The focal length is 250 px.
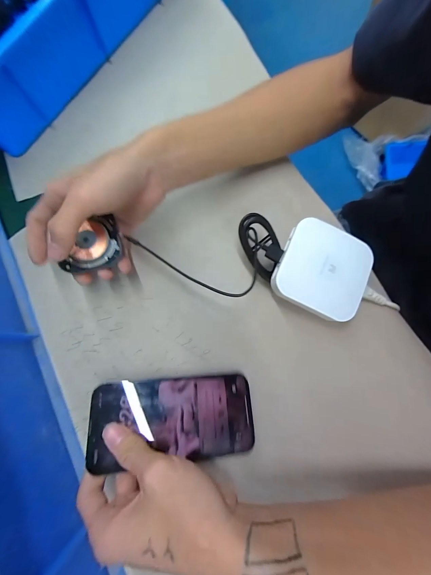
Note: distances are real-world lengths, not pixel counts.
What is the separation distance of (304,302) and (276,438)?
0.467 ft

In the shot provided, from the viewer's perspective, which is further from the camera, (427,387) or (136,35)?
(136,35)

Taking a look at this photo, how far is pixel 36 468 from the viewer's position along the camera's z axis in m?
0.208

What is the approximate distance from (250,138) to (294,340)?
0.220m

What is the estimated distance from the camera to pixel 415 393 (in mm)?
247

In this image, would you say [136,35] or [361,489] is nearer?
[361,489]

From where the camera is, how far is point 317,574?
14.9cm

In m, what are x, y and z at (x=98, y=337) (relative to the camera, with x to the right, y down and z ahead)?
(-0.128, 0.055, 0.272)

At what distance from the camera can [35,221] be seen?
0.237m

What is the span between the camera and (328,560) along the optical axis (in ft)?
0.508

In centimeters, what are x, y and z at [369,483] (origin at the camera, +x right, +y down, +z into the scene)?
(14.3, 18.1, 23.0)

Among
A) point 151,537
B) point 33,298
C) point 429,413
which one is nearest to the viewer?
point 151,537

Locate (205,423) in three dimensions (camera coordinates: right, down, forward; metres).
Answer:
(-0.009, 0.125, 0.229)

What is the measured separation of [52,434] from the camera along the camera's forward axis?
0.787ft

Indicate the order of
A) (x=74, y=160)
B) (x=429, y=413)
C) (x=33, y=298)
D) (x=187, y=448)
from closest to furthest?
(x=187, y=448), (x=429, y=413), (x=33, y=298), (x=74, y=160)

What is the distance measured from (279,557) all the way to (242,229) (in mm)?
245

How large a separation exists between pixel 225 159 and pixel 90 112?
25.5cm

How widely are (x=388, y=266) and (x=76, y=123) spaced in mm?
503

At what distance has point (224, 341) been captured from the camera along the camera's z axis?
27.4cm

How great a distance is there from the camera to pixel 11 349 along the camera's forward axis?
25.0 cm

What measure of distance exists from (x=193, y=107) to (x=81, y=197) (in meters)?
0.437

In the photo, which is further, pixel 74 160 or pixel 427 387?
pixel 74 160

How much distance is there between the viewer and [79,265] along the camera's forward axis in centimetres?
23.8
